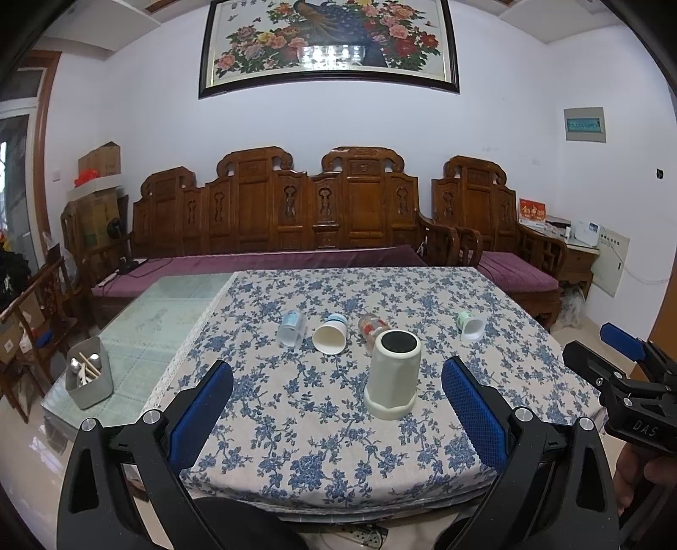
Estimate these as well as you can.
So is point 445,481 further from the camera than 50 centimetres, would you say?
No.
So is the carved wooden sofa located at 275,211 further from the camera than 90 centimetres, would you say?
Yes.
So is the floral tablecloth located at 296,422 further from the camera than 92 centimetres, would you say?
No.
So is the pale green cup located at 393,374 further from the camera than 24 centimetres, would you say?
Yes.
